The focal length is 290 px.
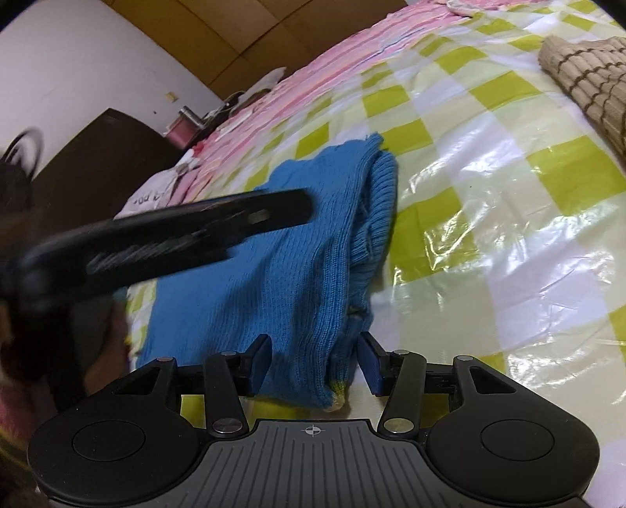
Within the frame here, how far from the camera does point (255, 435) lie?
0.176ft

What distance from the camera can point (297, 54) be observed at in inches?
67.75

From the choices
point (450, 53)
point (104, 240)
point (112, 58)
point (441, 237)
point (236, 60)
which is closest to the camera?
point (104, 240)

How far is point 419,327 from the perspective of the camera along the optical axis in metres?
0.143

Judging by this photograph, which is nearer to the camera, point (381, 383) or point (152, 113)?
point (381, 383)

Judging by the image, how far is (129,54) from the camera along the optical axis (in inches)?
54.07

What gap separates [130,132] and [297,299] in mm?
1646

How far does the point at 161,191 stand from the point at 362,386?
3.223 ft

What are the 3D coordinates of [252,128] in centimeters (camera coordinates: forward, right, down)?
(78.2, -18.2, -42.0)

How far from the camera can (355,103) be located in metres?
0.340

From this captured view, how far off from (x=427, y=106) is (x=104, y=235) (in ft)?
0.915

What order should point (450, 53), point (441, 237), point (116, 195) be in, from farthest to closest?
1. point (116, 195)
2. point (450, 53)
3. point (441, 237)

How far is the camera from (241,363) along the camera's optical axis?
0.092 meters

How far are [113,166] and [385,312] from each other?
4.882ft

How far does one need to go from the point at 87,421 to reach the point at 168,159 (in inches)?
64.79

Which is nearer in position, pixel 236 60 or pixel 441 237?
pixel 441 237

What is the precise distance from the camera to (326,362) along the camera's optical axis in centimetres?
12.5

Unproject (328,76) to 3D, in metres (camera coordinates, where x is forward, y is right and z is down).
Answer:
(0.589, 0.034, -0.467)

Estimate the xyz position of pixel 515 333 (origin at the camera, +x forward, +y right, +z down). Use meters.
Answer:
(0.106, 0.091, 0.028)

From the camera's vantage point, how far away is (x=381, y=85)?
32.9cm

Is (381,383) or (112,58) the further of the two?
(112,58)

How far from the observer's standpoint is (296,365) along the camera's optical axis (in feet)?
0.417

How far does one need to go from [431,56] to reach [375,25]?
78.2 centimetres
